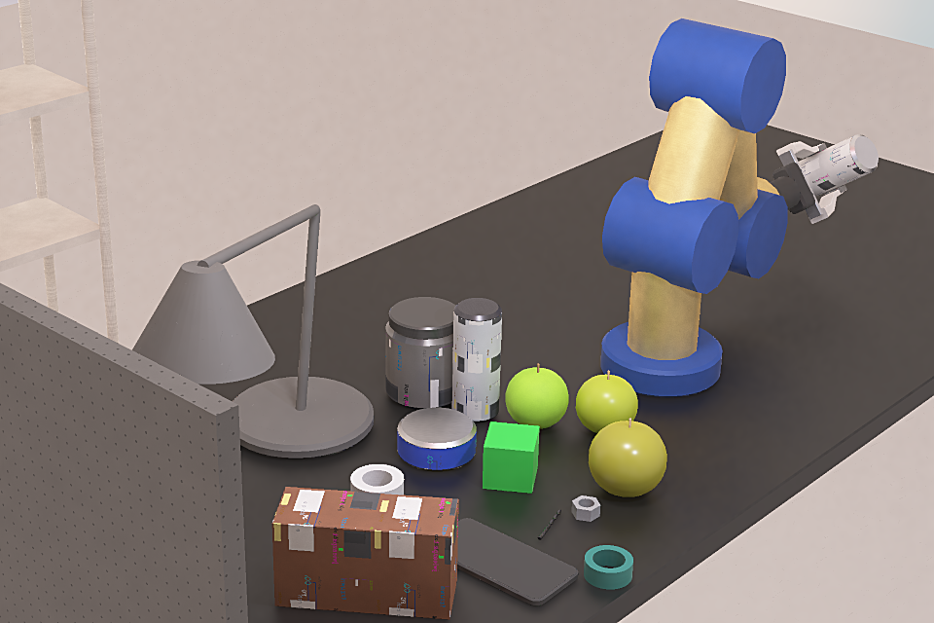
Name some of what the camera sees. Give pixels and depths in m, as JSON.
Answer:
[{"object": "jar", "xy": [419, 352], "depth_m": 1.952}, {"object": "cube", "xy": [511, 458], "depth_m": 1.821}]

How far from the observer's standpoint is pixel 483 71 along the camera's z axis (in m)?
5.992

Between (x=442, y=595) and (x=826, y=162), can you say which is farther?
(x=826, y=162)

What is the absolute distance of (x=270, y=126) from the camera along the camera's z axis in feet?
17.973

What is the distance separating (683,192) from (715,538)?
1.332ft

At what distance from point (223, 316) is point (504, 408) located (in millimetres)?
479

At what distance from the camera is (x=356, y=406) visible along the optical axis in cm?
195.9

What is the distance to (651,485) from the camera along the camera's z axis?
1809 millimetres

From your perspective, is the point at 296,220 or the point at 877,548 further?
the point at 877,548

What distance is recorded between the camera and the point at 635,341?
2.045 m

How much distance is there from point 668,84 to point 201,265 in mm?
621

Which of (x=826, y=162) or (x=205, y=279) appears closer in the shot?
(x=205, y=279)

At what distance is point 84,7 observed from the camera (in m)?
2.754

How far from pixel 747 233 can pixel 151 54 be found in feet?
14.080

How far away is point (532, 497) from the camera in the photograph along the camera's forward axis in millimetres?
1830

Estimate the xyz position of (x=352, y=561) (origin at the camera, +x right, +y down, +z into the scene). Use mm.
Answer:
(-105, 230, 1619)

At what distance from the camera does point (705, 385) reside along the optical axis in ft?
6.683

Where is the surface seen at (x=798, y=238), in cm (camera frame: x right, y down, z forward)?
(46.1, -10.2, 244.5)
